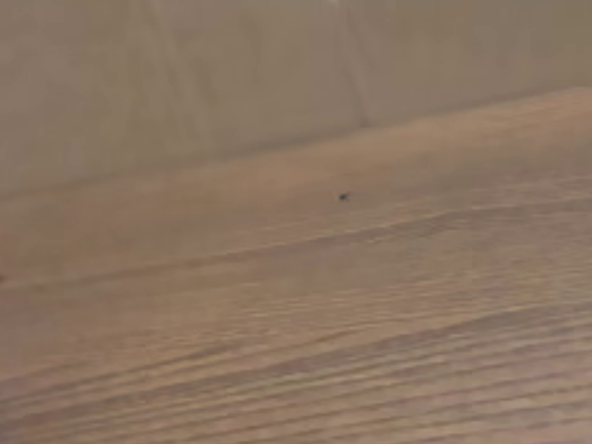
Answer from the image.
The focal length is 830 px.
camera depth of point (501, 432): 34.5 cm
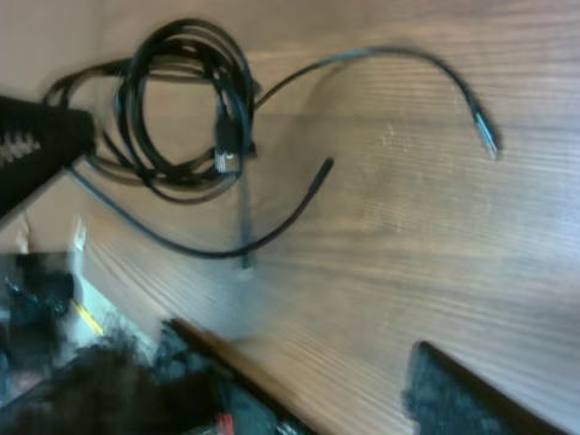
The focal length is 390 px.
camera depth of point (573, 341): 24.1 cm
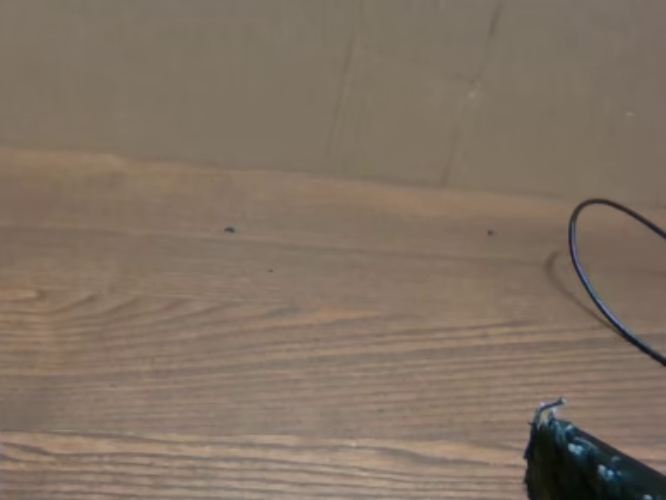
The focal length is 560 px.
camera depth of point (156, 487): 26.3 cm
